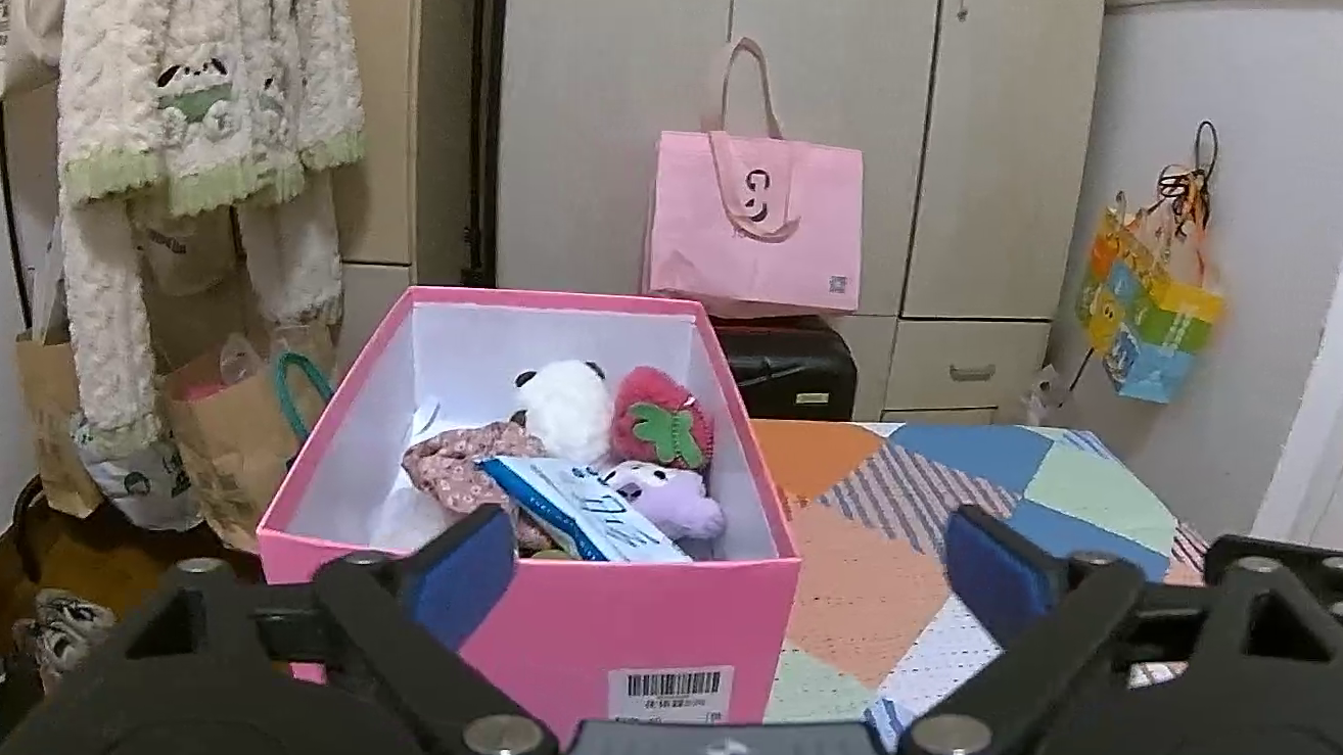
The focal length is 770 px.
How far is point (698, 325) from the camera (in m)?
0.511
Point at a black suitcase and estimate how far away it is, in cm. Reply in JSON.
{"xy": [795, 367], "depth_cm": 108.5}
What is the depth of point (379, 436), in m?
0.414
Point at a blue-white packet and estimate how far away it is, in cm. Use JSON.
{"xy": [568, 501], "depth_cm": 35.7}
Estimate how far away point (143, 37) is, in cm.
62.5
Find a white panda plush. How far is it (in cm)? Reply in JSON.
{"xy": [562, 399], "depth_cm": 45.5}
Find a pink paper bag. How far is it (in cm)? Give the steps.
Pixel: (755, 224)
Opposite edges: (658, 168), (861, 188)
Apparent size = sqrt((861 - 658)**2 + (188 - 168)**2) = 204 px
True size ~ 30.7 cm
Distance from the camera = focal length * true size / apparent size = 770 * 30.7 / 204 = 115.9 cm
